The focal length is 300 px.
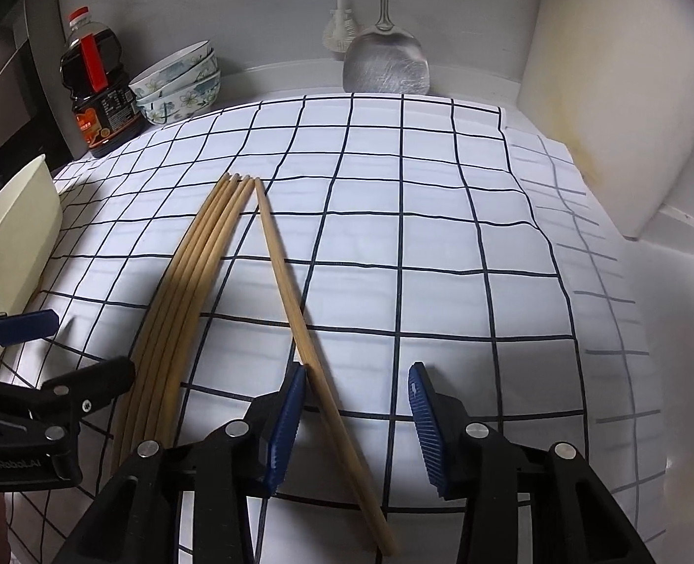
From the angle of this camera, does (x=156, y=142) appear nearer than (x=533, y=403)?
No

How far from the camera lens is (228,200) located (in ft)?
0.659

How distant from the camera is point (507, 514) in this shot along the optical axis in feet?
0.140

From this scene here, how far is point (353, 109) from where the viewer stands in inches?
9.85

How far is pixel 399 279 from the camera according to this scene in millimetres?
153

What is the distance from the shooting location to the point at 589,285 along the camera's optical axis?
145mm

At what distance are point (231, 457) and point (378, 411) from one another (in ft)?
0.222

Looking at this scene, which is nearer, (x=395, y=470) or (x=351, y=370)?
(x=395, y=470)

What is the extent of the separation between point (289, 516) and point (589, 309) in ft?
0.613

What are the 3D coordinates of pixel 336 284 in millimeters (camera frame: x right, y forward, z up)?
(-5, 154, -1)

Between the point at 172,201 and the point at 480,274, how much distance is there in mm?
229

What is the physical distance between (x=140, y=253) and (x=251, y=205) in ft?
0.289

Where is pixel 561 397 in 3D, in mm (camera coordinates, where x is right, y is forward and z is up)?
(99, 107, -52)

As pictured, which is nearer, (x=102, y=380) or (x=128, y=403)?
(x=102, y=380)

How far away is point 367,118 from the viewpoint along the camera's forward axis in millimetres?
246

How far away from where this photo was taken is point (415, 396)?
104 millimetres

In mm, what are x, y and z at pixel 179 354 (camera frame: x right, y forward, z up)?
(-82, 129, -34)

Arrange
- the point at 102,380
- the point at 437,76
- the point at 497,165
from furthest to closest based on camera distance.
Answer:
1. the point at 437,76
2. the point at 497,165
3. the point at 102,380

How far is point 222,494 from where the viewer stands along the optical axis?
0.050m

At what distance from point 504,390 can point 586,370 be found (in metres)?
0.052

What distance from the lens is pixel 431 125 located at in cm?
23.8

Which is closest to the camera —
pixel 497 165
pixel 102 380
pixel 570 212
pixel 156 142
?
pixel 102 380

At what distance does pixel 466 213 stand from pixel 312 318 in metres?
0.116
